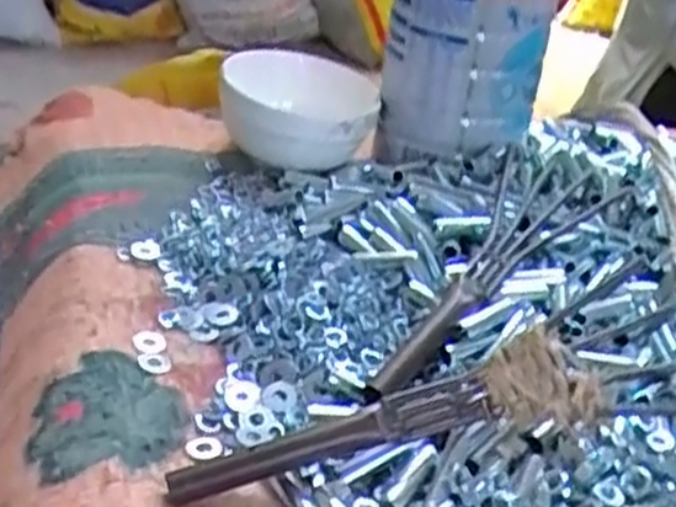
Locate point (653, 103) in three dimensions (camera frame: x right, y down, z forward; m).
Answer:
(0.472, -0.224, 1.391)

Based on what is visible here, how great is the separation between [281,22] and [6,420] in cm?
224.3

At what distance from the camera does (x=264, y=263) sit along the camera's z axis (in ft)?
1.921

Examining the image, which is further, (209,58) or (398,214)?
(209,58)

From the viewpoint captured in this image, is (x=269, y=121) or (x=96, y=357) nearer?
(x=96, y=357)

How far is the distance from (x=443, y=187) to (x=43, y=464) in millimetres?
357

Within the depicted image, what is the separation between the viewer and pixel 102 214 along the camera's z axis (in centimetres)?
62.2

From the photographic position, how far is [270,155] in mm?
702

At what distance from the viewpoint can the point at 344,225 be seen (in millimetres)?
628

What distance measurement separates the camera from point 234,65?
0.718 meters

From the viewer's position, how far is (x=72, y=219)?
62.9 cm

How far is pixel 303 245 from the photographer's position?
60.5cm

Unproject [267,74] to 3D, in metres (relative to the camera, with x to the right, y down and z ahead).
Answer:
(-0.055, -0.139, 0.713)

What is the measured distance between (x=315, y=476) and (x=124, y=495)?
92mm

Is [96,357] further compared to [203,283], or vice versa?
[203,283]

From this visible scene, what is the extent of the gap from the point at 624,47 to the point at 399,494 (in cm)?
123.2

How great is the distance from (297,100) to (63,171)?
7.82 inches

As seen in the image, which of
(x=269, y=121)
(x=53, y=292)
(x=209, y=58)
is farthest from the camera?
(x=209, y=58)

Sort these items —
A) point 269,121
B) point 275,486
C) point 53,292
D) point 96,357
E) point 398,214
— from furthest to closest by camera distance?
point 269,121 > point 398,214 > point 53,292 > point 96,357 > point 275,486

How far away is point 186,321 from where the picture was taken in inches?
21.58

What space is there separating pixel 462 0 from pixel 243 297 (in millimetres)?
287

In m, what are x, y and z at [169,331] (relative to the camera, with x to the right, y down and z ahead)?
(-0.100, 0.046, 0.539)

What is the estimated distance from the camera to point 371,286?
571mm
